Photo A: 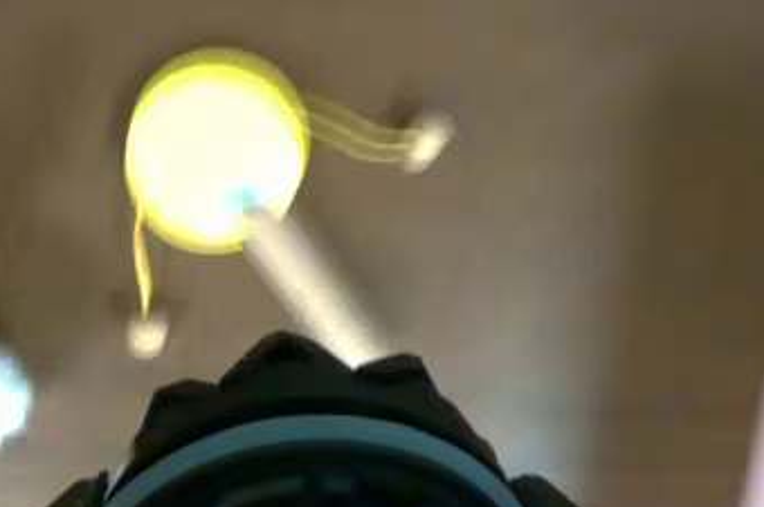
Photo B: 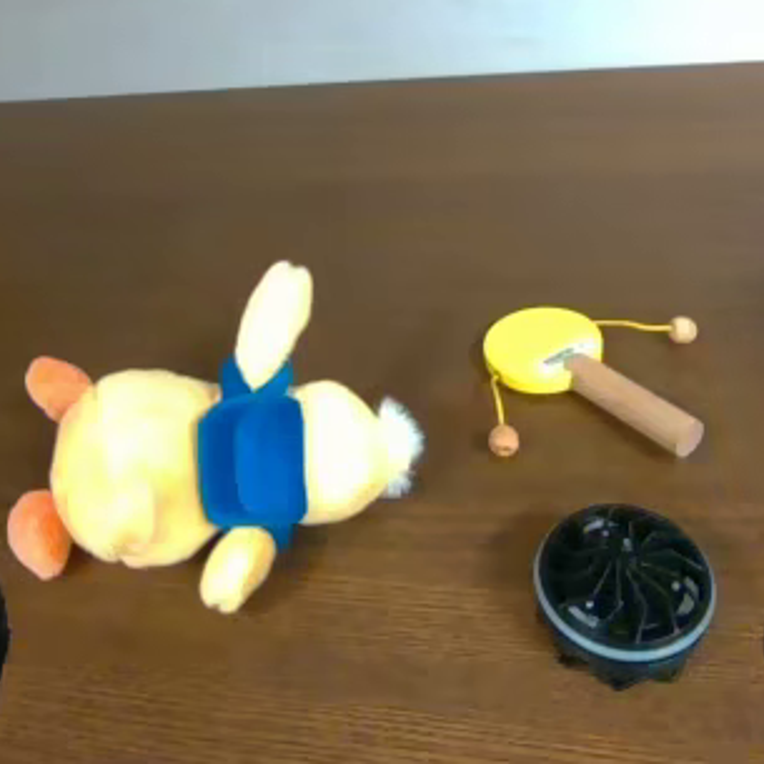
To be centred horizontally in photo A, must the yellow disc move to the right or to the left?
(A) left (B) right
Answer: (B) right
